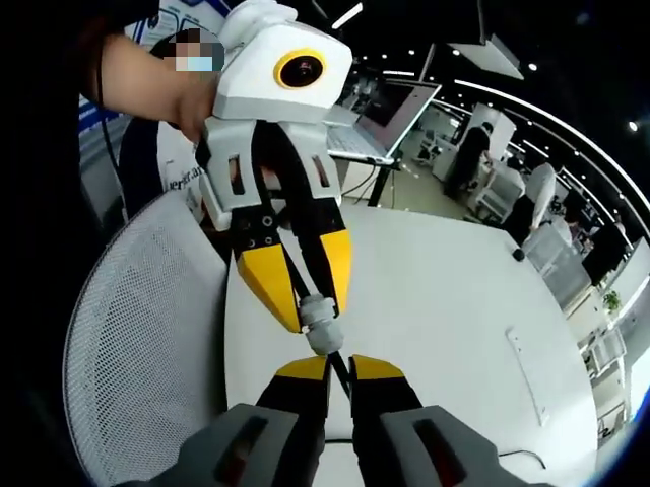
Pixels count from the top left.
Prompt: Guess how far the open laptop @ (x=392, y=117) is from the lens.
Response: roughly 48.2 cm

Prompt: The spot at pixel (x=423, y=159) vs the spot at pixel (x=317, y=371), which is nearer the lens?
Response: the spot at pixel (x=317, y=371)

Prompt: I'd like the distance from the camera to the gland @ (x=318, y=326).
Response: roughly 10.5 cm

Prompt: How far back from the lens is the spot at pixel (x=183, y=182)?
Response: roughly 50.2 cm

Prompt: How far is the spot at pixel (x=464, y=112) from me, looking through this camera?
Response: roughly 386.3 cm

